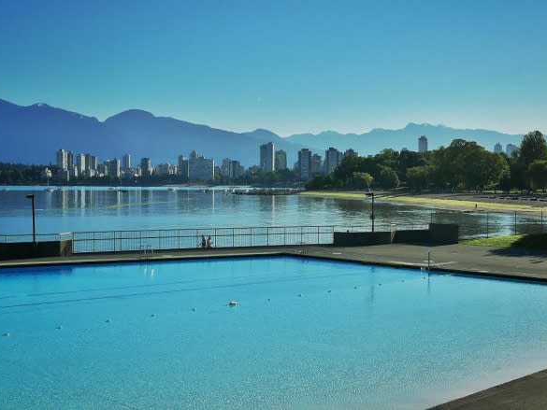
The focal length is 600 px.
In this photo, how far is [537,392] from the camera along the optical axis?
36.0 ft

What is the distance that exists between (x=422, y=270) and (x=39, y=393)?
801 inches

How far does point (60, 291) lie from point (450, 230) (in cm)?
2476

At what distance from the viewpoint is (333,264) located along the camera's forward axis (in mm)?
32866

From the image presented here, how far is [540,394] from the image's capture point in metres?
10.8

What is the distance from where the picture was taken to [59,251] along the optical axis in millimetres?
33073

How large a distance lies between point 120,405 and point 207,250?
2361 centimetres

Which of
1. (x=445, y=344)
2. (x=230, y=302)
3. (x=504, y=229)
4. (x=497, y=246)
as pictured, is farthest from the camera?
(x=504, y=229)

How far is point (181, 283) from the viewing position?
2786cm

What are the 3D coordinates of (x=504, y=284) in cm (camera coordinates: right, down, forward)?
(1020, 352, 2586)

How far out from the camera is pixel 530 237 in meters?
37.7

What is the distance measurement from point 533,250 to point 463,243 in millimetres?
5174

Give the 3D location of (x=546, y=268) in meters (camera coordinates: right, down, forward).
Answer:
(13.17, 3.07, 28.14)

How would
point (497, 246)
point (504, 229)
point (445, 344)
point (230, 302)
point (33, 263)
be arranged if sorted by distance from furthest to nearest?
point (504, 229)
point (497, 246)
point (33, 263)
point (230, 302)
point (445, 344)

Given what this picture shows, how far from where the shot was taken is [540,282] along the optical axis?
25374 mm

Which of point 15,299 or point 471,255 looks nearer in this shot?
point 15,299

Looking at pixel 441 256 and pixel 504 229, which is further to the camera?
pixel 504 229

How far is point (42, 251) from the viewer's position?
32.8m

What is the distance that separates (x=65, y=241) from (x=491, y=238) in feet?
89.1

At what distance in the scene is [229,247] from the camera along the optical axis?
3768 centimetres

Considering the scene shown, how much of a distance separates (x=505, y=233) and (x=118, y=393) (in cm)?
5132

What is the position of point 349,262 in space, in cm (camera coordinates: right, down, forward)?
(415, 318, 3254)

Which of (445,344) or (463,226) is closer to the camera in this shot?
(445,344)
